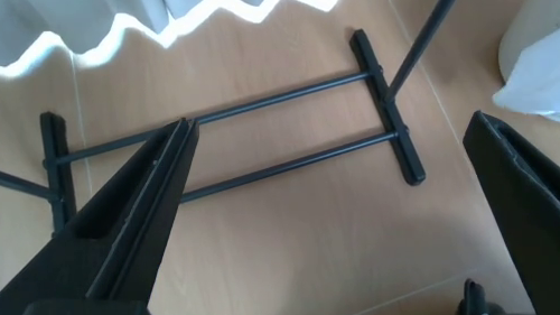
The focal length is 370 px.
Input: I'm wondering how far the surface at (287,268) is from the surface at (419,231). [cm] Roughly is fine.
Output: 30 cm
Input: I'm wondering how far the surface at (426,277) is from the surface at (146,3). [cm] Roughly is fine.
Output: 84 cm
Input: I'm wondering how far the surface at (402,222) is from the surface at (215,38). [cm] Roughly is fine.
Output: 64 cm
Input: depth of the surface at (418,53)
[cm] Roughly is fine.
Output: 63 cm
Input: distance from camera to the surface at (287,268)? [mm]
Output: 780 mm
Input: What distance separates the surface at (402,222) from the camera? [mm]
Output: 800 mm
